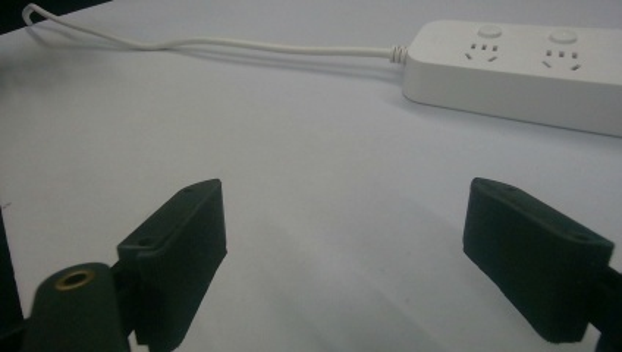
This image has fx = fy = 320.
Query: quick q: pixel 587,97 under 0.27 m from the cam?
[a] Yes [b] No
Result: [a] Yes
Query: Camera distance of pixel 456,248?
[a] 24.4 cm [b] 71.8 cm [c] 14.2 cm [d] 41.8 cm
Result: [c] 14.2 cm
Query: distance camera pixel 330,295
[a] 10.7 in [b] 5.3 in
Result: [b] 5.3 in
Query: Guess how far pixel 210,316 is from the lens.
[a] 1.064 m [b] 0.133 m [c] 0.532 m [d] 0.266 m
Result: [b] 0.133 m
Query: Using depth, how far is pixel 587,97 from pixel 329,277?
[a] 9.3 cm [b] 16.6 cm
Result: [b] 16.6 cm
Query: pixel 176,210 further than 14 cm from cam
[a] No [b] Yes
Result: [a] No
